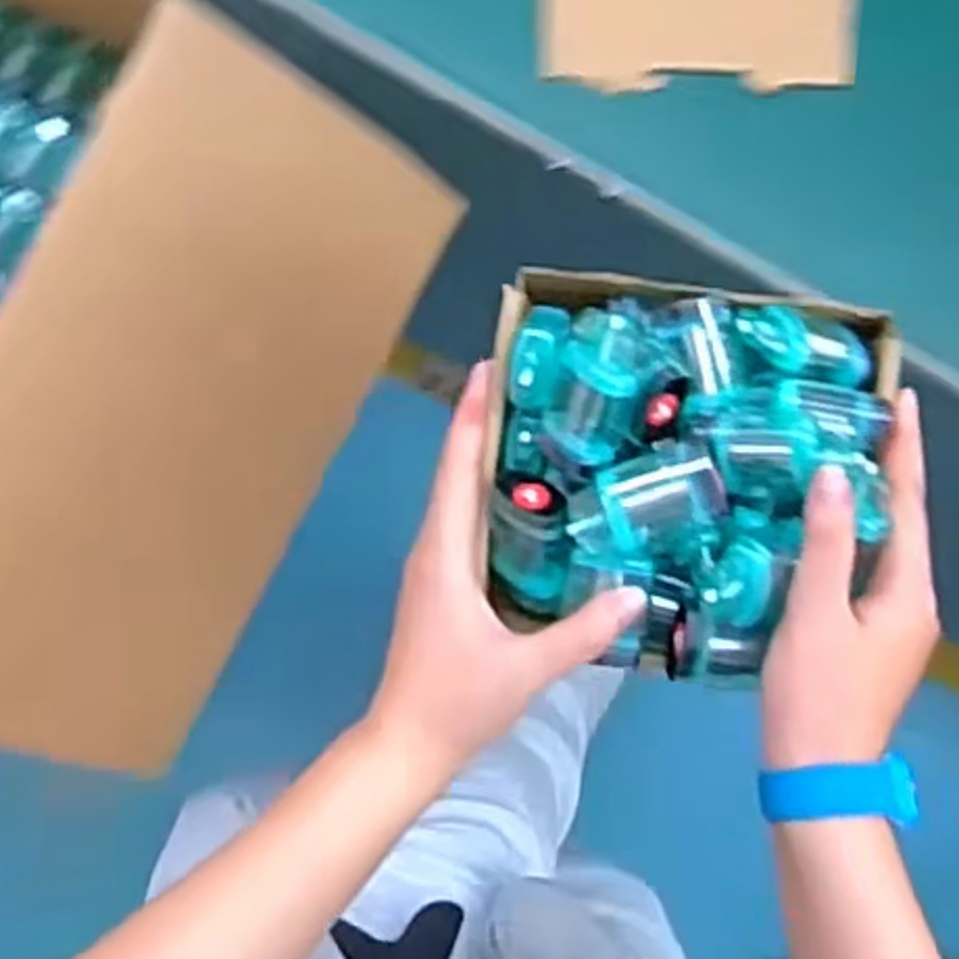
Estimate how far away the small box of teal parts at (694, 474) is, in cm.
47.0
